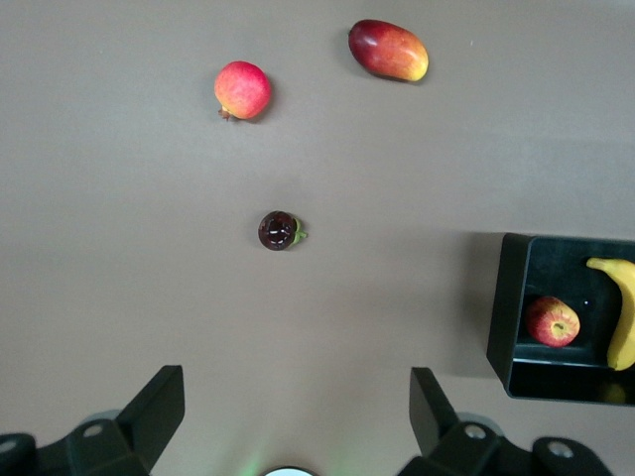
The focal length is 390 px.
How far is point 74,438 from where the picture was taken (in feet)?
0.333

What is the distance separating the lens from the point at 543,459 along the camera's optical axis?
3.65 inches

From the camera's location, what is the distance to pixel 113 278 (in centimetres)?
65.6

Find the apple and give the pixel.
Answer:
(553,321)

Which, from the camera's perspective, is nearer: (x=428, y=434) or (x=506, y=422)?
(x=428, y=434)

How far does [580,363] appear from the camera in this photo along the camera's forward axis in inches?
25.73

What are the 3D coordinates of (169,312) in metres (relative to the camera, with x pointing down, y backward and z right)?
(0.122, -0.662, -0.262)

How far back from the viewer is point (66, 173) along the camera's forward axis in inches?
24.75

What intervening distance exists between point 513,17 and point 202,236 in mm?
586

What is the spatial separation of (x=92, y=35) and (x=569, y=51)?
727 millimetres

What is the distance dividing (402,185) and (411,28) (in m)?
0.235

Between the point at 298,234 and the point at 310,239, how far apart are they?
0.122 feet

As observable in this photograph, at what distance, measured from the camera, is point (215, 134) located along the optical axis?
0.610 meters

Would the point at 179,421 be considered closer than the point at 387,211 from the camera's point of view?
Yes

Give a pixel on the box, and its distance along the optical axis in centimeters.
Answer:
(505, 308), 58.0 centimeters

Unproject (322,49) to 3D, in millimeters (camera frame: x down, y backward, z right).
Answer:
(-295, -583, 3)

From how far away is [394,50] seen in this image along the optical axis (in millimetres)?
529

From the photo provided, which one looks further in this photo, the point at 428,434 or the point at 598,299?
the point at 598,299

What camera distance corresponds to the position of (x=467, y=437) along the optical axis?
102 millimetres
